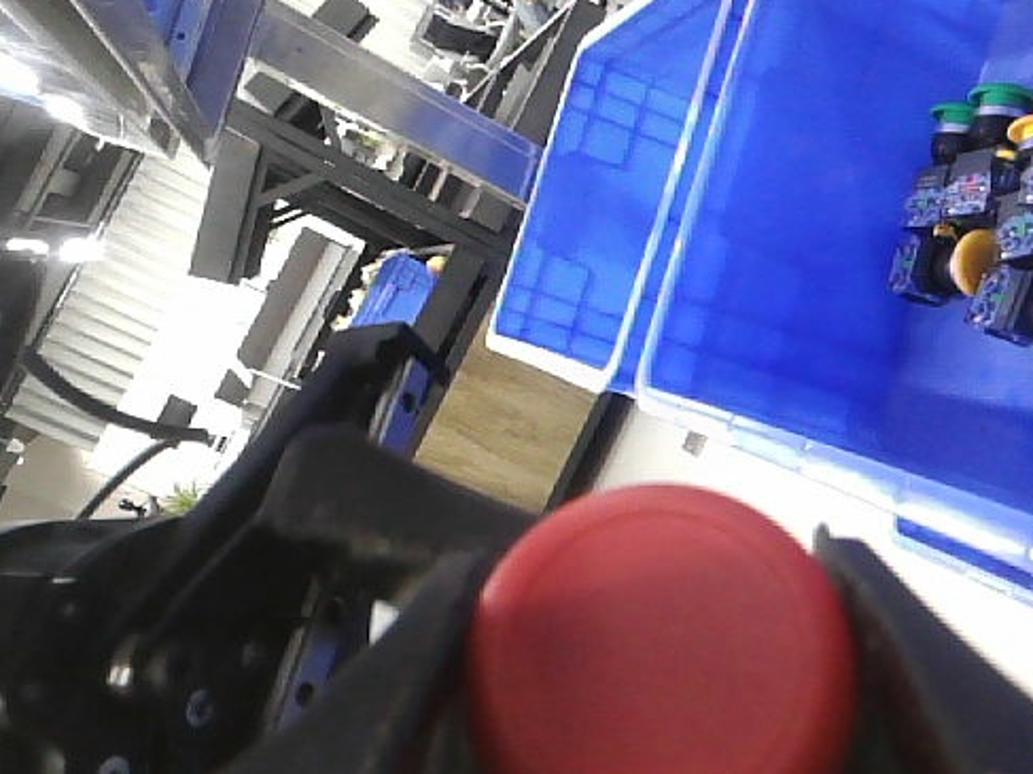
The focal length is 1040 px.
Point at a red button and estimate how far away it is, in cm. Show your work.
Pixel: (667, 669)
Endpoints: (469, 678), (853, 678)
Span in pixels = 853 − 469 = 384 px
Physical span ≈ 3.4 cm
Distance from the camera = focal length × physical span / span in pixels = 1040 × 3.4 / 384 = 9.2 cm
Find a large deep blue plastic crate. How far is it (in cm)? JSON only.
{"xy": [643, 92], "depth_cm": 104.5}
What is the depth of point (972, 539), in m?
0.315
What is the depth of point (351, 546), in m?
0.169
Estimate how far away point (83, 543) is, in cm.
17.7
